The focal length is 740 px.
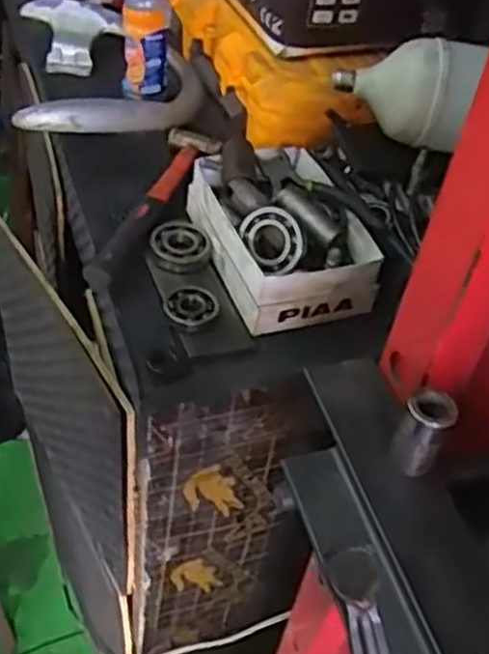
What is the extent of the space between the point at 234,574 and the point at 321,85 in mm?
630

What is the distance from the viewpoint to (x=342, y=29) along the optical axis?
0.935 metres

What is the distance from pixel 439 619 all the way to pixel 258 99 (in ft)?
2.158

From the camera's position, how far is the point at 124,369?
0.756 metres

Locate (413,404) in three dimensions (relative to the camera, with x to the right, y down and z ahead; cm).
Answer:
(10.1, 4.5, 46.3)

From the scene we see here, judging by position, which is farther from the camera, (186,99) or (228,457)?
(186,99)

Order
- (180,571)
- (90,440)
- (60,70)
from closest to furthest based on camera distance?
(90,440)
(180,571)
(60,70)

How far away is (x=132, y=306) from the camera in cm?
79.1

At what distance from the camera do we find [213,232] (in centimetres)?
80.2

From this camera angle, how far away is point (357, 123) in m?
0.921

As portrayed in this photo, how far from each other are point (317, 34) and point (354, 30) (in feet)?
0.174

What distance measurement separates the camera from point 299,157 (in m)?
0.900

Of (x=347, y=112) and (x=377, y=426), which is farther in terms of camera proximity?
(x=347, y=112)

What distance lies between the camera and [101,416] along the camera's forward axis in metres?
0.769

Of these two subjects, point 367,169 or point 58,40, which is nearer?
point 367,169

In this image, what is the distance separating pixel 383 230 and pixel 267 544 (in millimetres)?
438

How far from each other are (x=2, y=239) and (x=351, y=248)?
43.6cm

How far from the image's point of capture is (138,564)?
0.916m

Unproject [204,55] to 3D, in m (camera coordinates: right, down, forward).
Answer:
(-0.060, -0.415, 1.108)

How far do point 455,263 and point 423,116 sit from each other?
423 millimetres

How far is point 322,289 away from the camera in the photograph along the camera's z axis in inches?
29.47

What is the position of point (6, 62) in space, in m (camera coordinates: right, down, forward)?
(-0.869, -0.967, 2.594)

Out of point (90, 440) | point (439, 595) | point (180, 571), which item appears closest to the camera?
point (439, 595)
